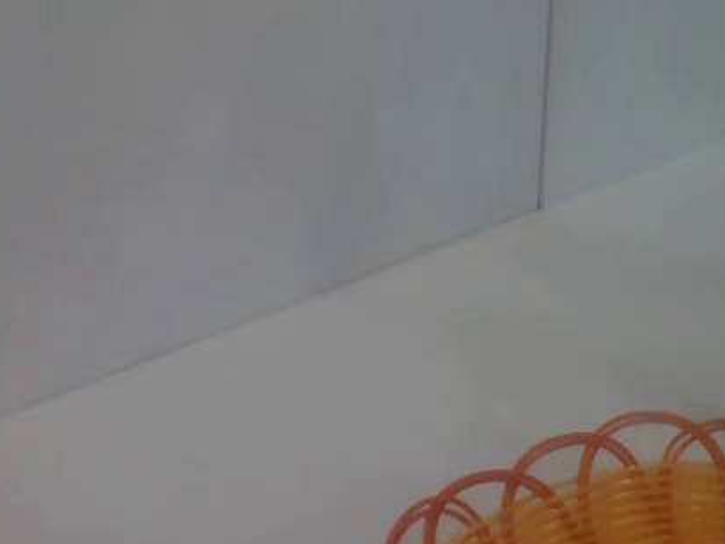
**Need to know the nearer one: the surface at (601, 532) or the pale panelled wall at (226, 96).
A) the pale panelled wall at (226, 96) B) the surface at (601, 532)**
B)

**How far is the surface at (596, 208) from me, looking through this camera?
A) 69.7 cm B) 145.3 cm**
A)

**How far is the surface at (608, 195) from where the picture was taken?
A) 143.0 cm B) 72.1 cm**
B)

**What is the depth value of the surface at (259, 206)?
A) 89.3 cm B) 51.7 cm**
B)

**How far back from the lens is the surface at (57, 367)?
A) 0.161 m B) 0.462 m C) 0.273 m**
B)

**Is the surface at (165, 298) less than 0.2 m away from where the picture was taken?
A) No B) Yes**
A)

